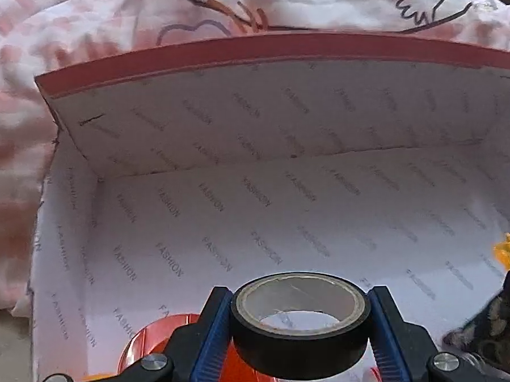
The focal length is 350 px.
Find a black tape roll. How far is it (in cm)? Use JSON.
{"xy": [277, 352], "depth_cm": 9.5}
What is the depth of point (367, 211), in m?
0.204
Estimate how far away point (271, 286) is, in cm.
12.8
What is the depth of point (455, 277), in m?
0.188
